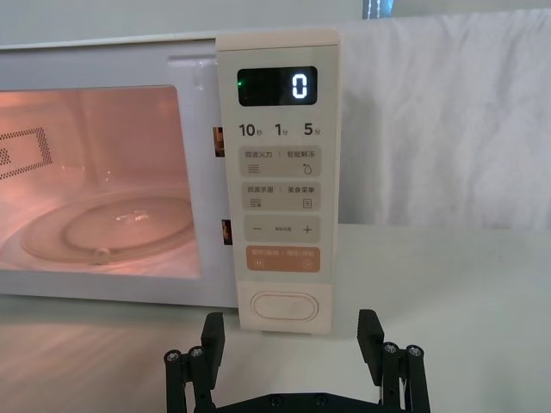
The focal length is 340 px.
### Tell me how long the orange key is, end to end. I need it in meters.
approximately 0.058 meters

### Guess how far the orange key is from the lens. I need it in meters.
approximately 0.272 meters

